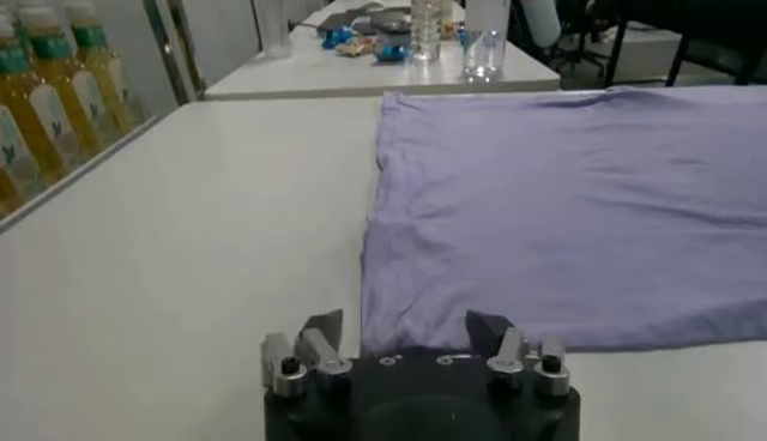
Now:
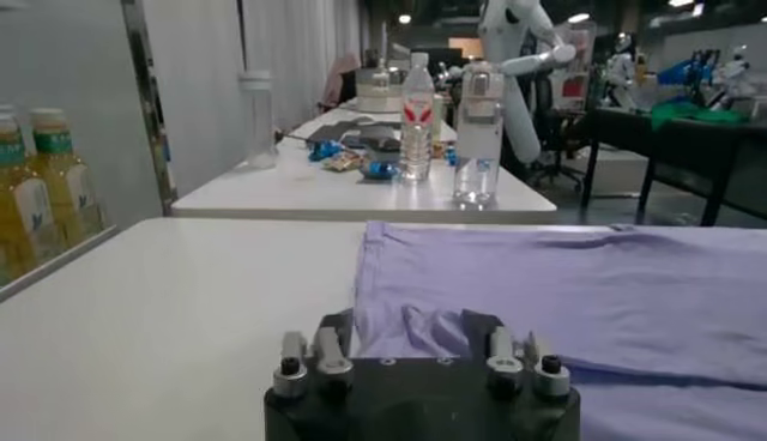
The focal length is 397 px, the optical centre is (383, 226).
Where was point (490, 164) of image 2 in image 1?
[497, 38]
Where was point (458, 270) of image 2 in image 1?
[463, 127]
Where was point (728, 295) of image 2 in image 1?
[695, 134]
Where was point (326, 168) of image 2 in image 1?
[340, 54]
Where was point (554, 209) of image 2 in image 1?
[557, 78]
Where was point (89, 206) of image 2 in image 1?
[131, 99]
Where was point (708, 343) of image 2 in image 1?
[664, 166]
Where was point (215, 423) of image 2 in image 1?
[282, 223]
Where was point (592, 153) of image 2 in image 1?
[619, 34]
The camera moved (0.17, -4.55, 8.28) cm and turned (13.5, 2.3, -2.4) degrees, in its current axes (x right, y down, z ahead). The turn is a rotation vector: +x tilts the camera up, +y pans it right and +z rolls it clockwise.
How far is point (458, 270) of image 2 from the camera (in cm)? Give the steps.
Match in image 1: (463, 127)
Lens distortion: small
Without the rotation = (463, 127) rotated by (-13.5, -2.3, 2.4) degrees = (446, 226)
Disparity in y = 226 - 270 = -44 px
Pixels from centre = 226 - 226 = 0 px
Depth = (focal length · move down - pixels from centre · move ahead) / disparity = (397 · (-4.55) - 0 · 8.28) / (-44) = (-1806.35 - 0) / (-44) = -1806.35 / (-44) = 41.1 cm
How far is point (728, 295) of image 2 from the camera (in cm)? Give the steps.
Match in image 1: (695, 134)
Lens distortion: small
Without the rotation = (695, 134) rotated by (-13.5, -2.3, 2.4) degrees = (665, 242)
Disparity in x = 665 - 728 = -63 px
Pixels from centre = 665 - 383 = 282 px
Depth = (focal length · move right - pixels from centre · move ahead) / disparity = (397 · 0.17 - 282 · 8.28) / (-63) = (67.49 - 2334.96) / (-63) = -2267.47 / (-63) = 36.0 cm
